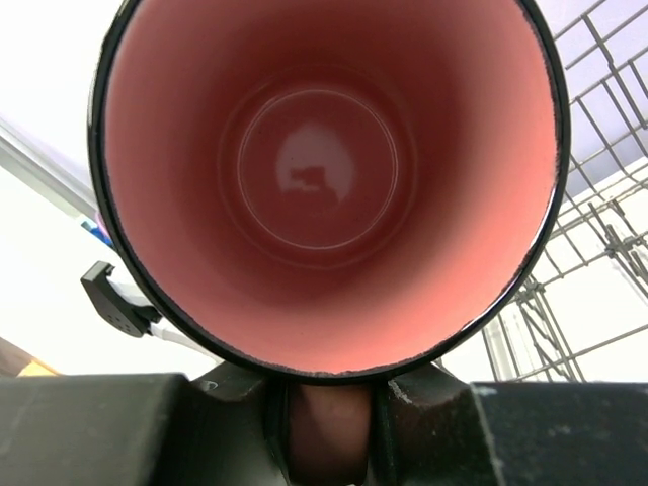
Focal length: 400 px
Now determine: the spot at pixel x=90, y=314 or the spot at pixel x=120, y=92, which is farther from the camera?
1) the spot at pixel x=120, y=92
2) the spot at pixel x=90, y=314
2
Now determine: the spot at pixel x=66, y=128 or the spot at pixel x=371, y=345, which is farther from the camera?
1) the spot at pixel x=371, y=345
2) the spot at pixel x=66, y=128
2
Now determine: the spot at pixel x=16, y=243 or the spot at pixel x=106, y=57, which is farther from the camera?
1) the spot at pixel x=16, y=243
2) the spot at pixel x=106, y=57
1
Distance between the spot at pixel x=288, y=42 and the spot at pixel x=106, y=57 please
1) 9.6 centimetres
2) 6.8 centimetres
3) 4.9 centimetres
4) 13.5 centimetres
3
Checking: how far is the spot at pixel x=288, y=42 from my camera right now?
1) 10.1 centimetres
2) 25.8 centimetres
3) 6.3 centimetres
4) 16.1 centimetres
1
